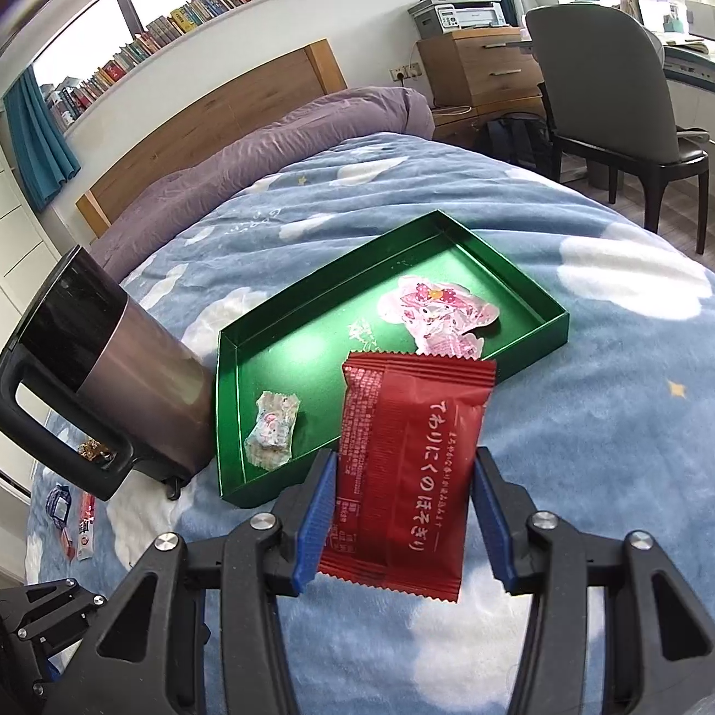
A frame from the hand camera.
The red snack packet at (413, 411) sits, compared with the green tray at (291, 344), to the right in the photo.
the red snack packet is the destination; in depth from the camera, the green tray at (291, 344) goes closer
